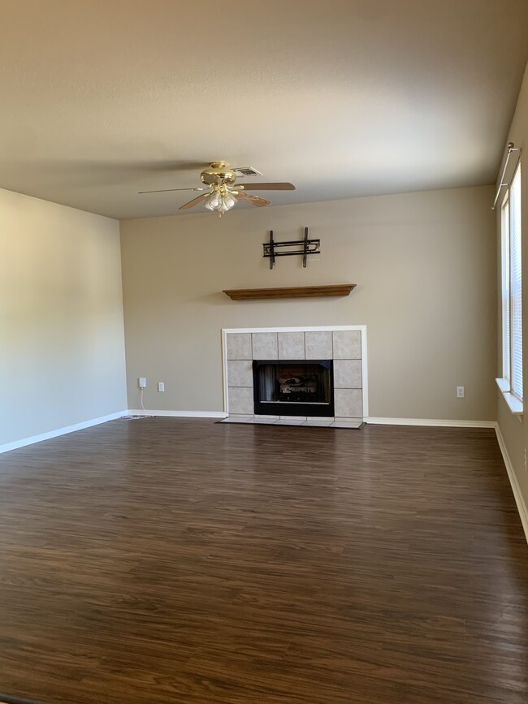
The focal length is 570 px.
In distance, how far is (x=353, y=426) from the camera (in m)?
6.25

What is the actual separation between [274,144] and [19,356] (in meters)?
3.31

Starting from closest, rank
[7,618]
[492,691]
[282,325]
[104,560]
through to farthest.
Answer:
[492,691] < [7,618] < [104,560] < [282,325]

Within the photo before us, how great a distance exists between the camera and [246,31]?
2.66m

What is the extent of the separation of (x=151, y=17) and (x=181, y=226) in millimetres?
4641

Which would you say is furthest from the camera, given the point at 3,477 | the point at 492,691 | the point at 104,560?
the point at 3,477

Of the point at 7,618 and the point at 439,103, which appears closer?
the point at 7,618

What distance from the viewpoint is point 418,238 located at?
20.4ft

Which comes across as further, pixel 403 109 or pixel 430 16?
pixel 403 109

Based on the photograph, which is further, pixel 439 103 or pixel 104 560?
pixel 439 103

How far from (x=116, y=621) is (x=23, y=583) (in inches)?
25.7

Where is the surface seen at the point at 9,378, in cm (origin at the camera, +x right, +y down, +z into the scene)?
(-249, 26, 559)

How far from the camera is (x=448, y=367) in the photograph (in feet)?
20.3

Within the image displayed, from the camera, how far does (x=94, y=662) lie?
6.61ft

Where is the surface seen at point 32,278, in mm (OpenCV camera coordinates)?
(-2398, -756, 5898)

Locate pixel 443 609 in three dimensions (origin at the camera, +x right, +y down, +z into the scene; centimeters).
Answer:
(73, 104, 231)

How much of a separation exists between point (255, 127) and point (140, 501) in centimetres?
270

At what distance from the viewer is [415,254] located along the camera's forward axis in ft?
20.5

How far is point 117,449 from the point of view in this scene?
5.52m

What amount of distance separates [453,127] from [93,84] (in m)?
2.49

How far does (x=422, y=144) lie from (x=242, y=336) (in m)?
3.25

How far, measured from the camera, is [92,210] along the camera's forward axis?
669cm

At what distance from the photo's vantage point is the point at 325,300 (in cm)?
661
